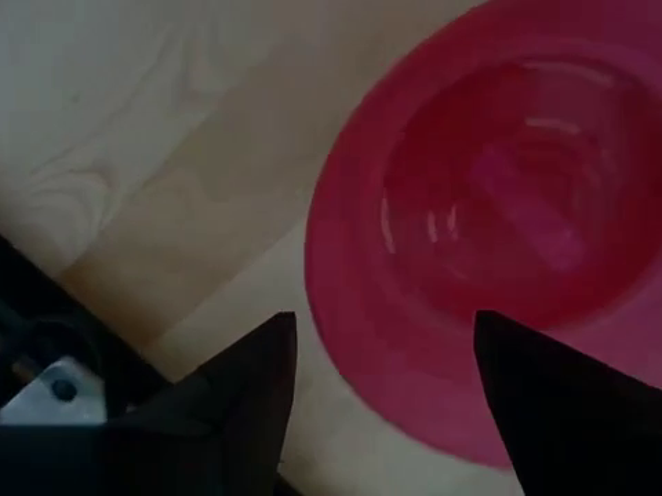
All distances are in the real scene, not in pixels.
**Quick check: how far is point <586, 197> from point <574, 232>?**
1.1 centimeters

**How much farther off is point <574, 232> than point <235, 430>?**
6.9 centimeters

**What's the straight distance from point <424, 447> over to point <235, 430>?**
13.0 centimeters

**Quick check: how far is point <57, 157> from point <552, 93>?**
14.7 centimeters

**In this picture, how far from the camera is point <57, 157>?**
13.9 centimeters

**What's the camera's distance to point <424, 447>?**
17.1 centimeters

**Report the depth value at point <552, 93>.**
12.0 centimeters

**Can you tell if point <573, 298> is more than 6.5 centimeters away from the camera? Yes or no?**
yes

